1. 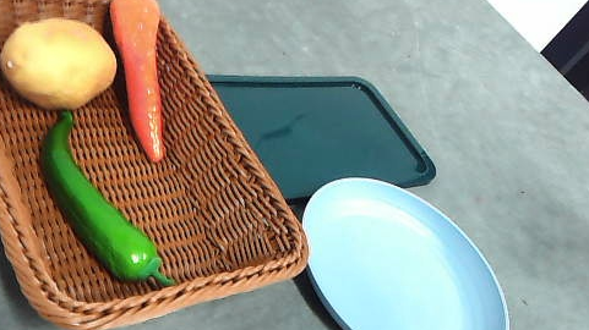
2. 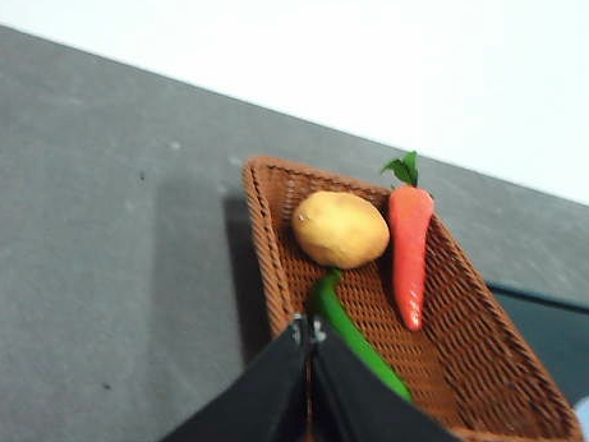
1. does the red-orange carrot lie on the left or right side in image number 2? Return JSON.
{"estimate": "right"}
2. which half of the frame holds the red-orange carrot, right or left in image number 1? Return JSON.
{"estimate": "left"}
